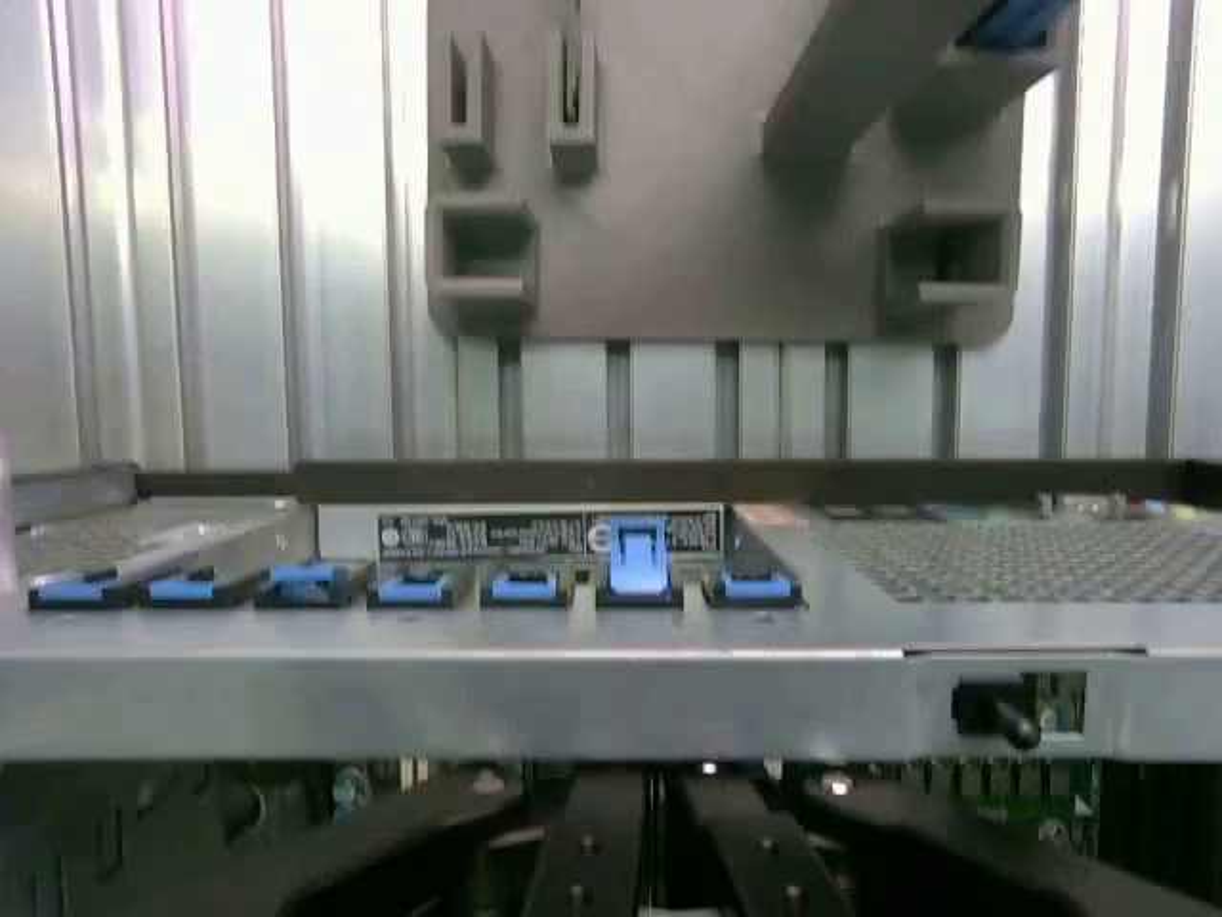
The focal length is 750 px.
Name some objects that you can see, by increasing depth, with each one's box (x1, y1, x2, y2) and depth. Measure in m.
- silver metal server chassis: [0, 527, 1222, 760], 0.110 m
- blue and black latch: [705, 567, 802, 608], 0.133 m
- blue and black latch: [481, 569, 569, 608], 0.138 m
- blue and black latch: [367, 569, 466, 609], 0.139 m
- blue and black latch: [139, 567, 265, 609], 0.140 m
- blue and black latch: [29, 567, 141, 611], 0.141 m
- blue and black latch: [254, 560, 372, 609], 0.144 m
- blue and black latch: [596, 518, 682, 608], 0.147 m
- green circuit board: [865, 758, 1102, 854], 0.265 m
- gray plastic panel: [428, 0, 1022, 346], 0.267 m

